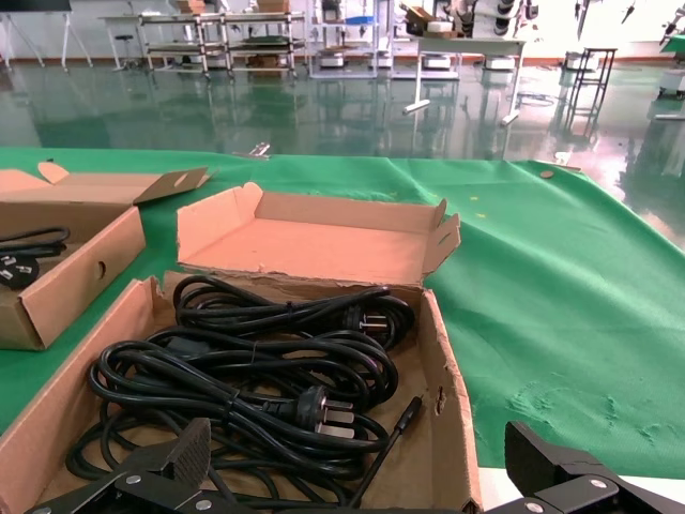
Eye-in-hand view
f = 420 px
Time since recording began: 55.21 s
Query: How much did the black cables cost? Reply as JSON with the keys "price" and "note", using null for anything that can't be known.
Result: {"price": null, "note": "The photo doesn't show what the cables cost."}
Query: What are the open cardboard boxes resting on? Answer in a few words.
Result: A green cloth or mat
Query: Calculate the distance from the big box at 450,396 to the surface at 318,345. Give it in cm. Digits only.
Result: 9.2
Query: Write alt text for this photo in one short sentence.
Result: A gripper's view of coiled black power cables in an open cardboard box, with a workshop behind.
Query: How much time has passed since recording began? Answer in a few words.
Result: 55.21 s
